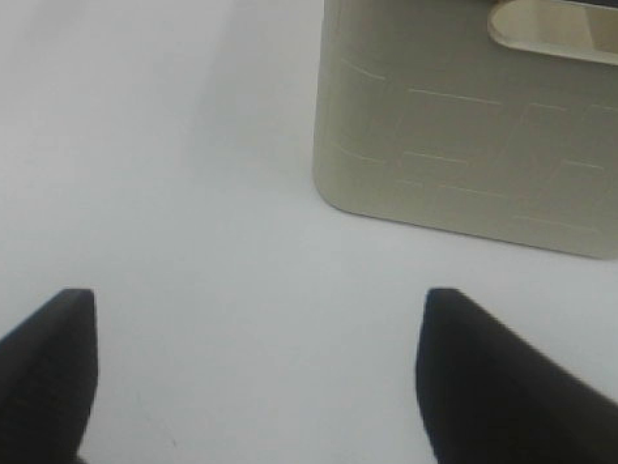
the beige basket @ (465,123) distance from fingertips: 227mm
